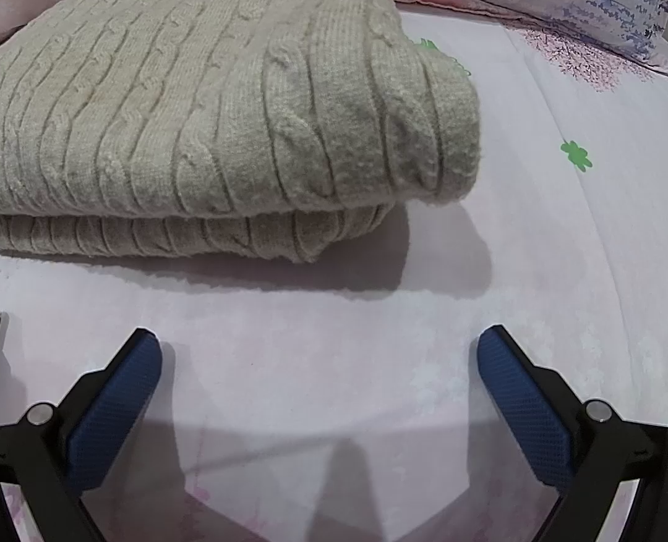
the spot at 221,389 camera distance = 111 mm
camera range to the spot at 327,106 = 77 mm
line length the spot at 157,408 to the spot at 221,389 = 23 mm
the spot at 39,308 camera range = 119 mm
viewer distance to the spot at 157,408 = 106 mm
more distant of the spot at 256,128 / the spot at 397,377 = the spot at 397,377
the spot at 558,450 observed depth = 65 mm
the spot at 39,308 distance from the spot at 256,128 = 119 mm
